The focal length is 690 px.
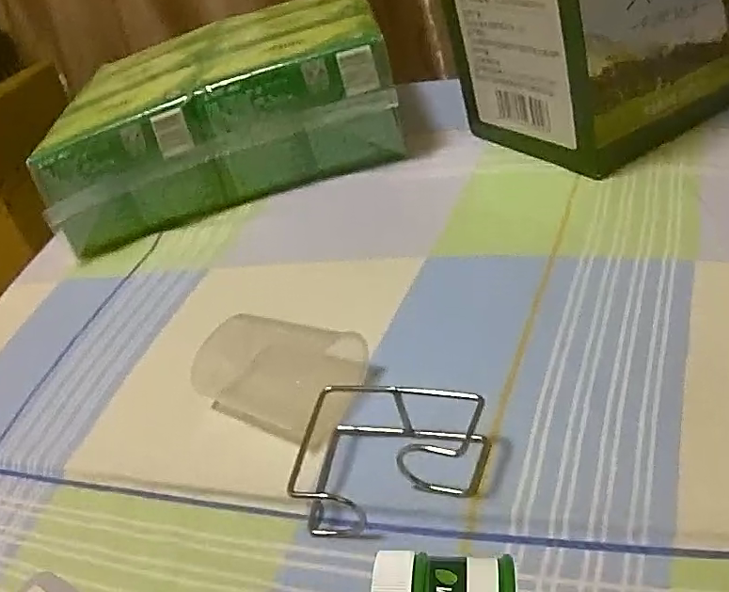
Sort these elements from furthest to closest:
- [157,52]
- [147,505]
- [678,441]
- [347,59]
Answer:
[157,52], [347,59], [147,505], [678,441]

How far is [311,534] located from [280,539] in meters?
0.013

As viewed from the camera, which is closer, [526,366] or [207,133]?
[526,366]

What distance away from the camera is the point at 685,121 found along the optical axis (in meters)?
0.445

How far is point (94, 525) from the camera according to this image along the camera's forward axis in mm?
301

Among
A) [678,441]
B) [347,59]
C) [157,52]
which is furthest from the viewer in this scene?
[157,52]

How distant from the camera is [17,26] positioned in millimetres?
1676

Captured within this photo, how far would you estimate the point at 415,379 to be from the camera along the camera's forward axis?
0.318 meters

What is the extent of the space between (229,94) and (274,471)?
274 mm

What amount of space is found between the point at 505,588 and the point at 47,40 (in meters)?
1.941

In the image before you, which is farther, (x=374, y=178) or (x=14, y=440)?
(x=374, y=178)

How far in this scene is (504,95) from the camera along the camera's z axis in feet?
1.482

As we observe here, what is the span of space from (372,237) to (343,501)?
19.5 cm

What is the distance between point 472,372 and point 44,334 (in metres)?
0.306

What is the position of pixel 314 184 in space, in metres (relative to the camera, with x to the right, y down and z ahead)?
(-0.037, -0.082, 0.509)

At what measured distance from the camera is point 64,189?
1.584 ft

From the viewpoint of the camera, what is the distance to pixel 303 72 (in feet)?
1.505

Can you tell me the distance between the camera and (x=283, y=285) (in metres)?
0.412

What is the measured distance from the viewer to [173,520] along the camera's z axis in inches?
11.42

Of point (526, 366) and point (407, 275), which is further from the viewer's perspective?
point (407, 275)

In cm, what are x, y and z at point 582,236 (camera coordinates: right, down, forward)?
(11.8, -3.5, 37.6)

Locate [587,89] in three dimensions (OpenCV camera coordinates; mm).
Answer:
(125, -125, 387)

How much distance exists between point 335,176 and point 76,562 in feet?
1.049
